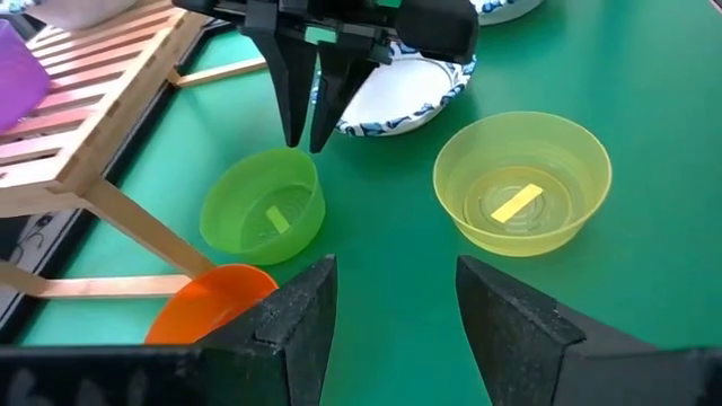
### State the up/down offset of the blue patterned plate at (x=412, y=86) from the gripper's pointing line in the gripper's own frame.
up by 0.044 meters

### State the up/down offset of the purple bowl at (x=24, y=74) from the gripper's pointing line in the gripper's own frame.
up by 0.057 meters

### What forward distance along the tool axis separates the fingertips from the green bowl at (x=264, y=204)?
0.272 meters

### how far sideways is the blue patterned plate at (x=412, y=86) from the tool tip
right by 0.047 meters

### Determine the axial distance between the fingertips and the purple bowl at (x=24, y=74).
0.190 meters

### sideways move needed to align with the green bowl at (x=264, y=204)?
left by 0.118 meters

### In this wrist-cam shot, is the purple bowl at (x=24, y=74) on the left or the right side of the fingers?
left

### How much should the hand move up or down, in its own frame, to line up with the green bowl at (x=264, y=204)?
down by 0.074 meters

